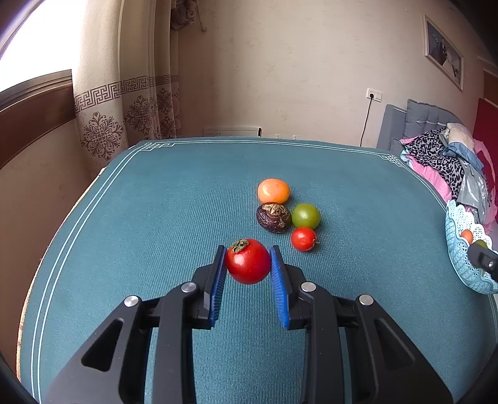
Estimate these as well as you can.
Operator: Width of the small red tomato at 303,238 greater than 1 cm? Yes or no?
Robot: yes
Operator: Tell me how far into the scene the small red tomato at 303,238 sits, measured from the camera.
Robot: Roughly 19.3 cm from the viewpoint.
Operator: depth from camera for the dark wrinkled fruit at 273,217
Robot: Roughly 21.5 cm from the viewpoint.
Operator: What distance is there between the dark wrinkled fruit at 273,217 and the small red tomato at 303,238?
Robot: It's about 4.3 cm.
